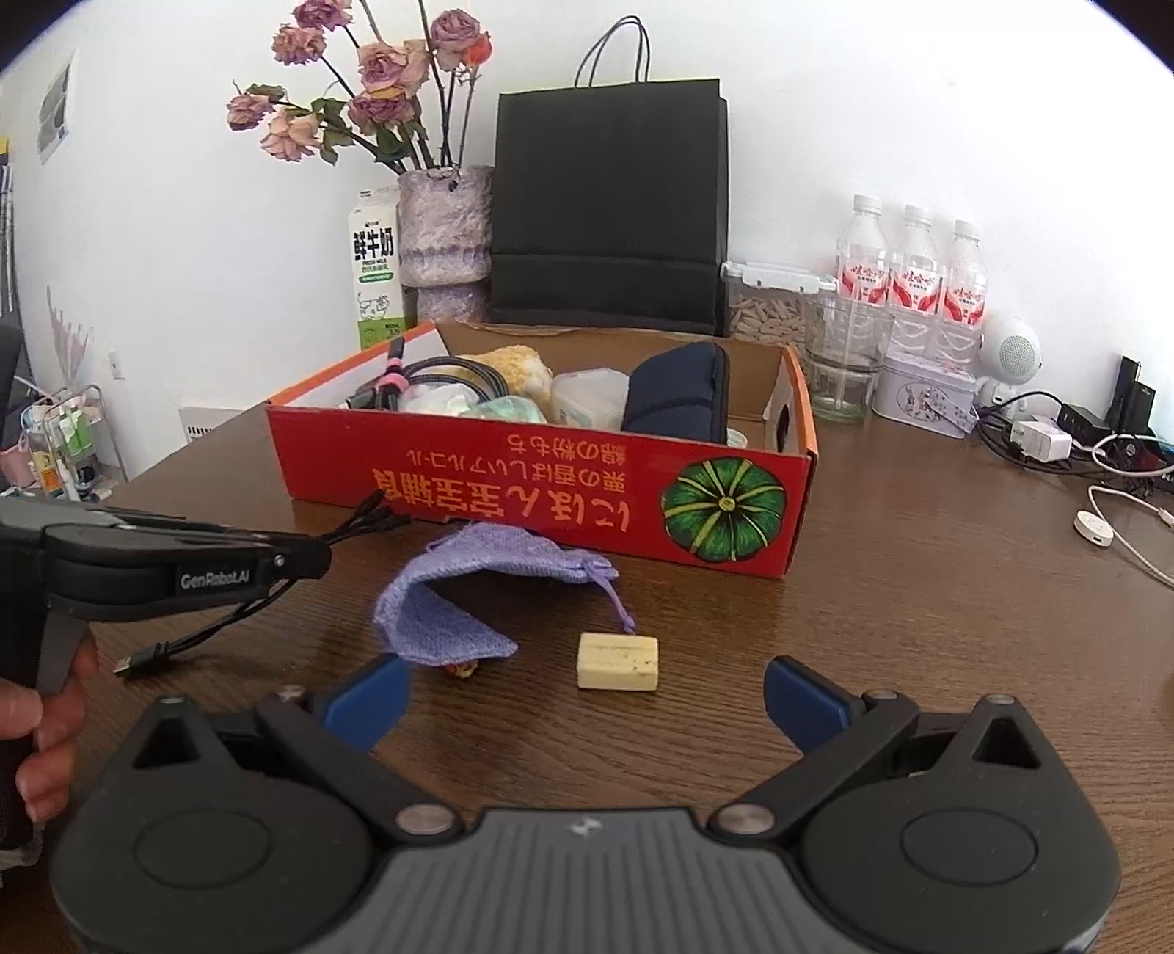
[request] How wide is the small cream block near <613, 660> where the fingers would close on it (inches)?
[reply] 0.9
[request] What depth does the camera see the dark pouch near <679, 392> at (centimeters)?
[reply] 30.3
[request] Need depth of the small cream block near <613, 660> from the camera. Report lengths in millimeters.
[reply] 208
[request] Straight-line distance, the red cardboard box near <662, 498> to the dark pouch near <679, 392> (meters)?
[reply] 0.079
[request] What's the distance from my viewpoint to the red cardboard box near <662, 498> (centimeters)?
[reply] 26.0
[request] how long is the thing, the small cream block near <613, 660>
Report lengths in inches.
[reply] 1.2
